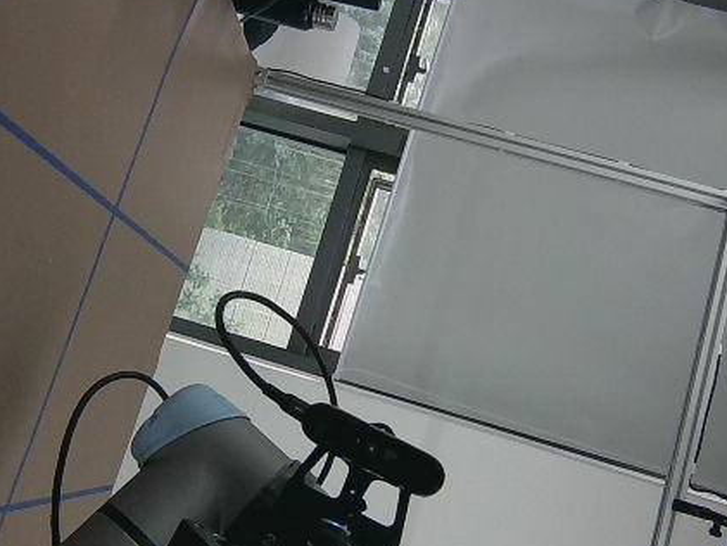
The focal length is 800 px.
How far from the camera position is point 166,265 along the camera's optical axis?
1300 millimetres

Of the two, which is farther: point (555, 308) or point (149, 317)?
point (555, 308)

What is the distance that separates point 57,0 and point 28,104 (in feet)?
0.338

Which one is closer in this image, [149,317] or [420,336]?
[149,317]

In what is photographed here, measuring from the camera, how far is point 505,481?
2372mm

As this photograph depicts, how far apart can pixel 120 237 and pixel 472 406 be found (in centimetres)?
159.6

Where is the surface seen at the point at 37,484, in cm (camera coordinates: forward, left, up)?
(104.6, 42.9, -27.9)

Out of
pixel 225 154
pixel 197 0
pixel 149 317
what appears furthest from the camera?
pixel 225 154

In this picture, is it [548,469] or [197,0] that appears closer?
[197,0]

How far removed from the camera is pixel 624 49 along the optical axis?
2.718 meters

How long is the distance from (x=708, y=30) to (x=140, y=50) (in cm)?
232.5

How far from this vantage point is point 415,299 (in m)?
2.507

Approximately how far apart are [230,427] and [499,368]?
6.492 feet

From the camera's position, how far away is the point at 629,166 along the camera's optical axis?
1437 millimetres

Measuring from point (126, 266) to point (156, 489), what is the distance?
0.656 metres

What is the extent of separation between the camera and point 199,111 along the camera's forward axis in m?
1.236

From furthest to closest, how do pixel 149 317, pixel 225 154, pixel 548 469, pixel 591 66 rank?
pixel 591 66, pixel 548 469, pixel 225 154, pixel 149 317

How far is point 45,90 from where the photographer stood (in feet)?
2.610

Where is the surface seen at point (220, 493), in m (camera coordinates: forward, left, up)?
(0.539, 0.097, -0.149)

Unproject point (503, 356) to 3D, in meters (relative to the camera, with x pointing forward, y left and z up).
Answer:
(2.473, -0.431, -0.259)

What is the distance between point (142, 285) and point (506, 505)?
4.995 feet

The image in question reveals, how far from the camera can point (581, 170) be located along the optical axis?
4.777 ft

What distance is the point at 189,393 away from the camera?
0.576 metres
